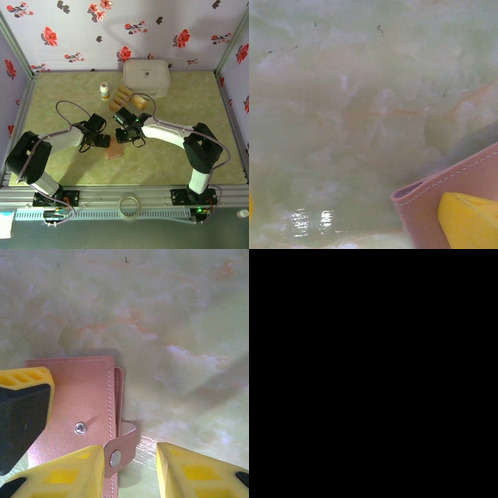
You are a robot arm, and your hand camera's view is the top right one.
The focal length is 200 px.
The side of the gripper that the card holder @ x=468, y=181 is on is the right.
